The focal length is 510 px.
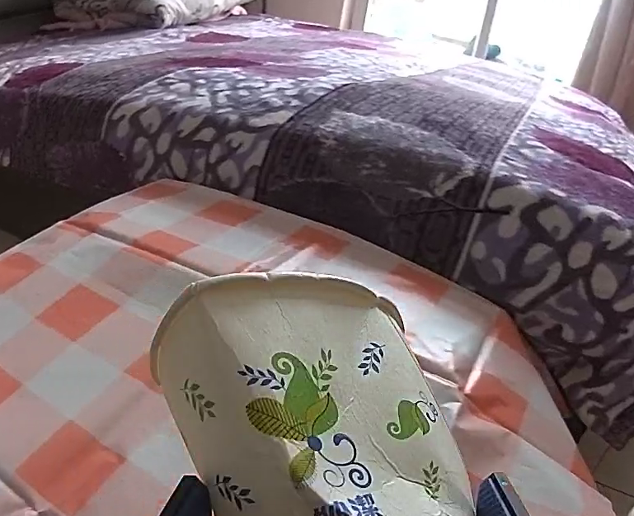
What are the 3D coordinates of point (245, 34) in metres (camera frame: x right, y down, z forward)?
(-0.220, -0.691, 1.443)

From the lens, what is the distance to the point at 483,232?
523 millimetres

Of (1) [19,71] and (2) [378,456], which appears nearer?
(2) [378,456]

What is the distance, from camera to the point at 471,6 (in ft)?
7.484

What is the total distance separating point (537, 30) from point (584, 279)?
7.263ft

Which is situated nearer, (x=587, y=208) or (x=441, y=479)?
(x=441, y=479)

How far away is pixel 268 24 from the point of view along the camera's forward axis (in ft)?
5.896

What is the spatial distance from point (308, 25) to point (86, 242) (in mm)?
1676

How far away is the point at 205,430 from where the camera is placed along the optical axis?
0.105 meters

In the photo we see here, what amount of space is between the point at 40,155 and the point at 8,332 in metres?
0.537

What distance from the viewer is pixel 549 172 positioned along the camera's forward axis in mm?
600

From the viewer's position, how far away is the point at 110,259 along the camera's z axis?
0.454m

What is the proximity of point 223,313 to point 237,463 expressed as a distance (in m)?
0.033

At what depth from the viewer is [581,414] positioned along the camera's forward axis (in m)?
0.464

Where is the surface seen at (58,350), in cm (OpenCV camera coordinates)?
(-20.2, 6.3, 35.5)

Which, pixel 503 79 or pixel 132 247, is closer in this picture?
pixel 132 247

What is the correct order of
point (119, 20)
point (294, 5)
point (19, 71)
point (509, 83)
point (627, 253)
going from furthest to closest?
point (294, 5) > point (119, 20) > point (509, 83) > point (19, 71) > point (627, 253)

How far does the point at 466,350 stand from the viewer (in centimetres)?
40.8

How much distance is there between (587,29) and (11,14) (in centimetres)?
242.7

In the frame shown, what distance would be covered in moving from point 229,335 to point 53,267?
40.4cm

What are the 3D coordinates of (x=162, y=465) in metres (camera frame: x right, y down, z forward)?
(-0.097, 0.123, 0.283)

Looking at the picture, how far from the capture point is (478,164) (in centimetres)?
56.2

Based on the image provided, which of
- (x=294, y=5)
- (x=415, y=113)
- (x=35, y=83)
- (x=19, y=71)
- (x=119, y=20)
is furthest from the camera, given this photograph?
(x=294, y=5)
